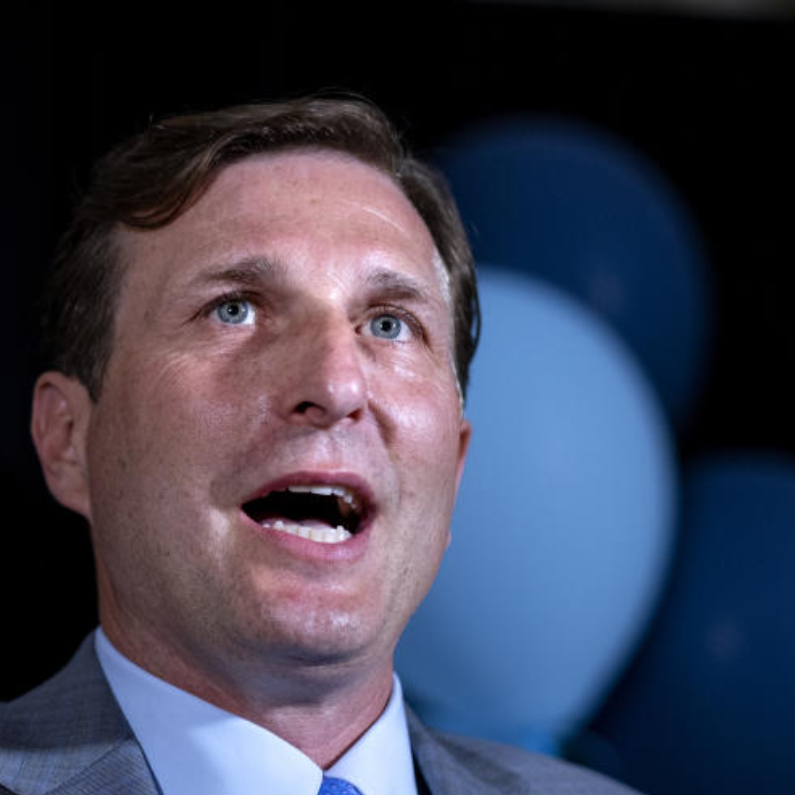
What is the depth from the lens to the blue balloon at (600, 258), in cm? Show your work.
Opposite edges: (444, 148), (706, 360)
Actual span parallel to the image plane ≈ 13.4 cm
Span in pixels = √((706 − 444)² + (360 − 148)²) = 337 px
Focal length ≈ 5700 px
Depth = focal length × actual span ÷ span in pixels = 5700 × 13.4 ÷ 337 = 226.6 cm
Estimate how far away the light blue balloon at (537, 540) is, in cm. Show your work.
Opposite edges: (567, 295), (473, 735)
Actual span parallel to the image plane ≈ 16.9 cm
Span in pixels = √((567 − 473)² + (735 − 295)²) = 450 px
Depth = focal length × actual span ÷ span in pixels = 5700 × 16.9 ÷ 450 = 214.1 cm
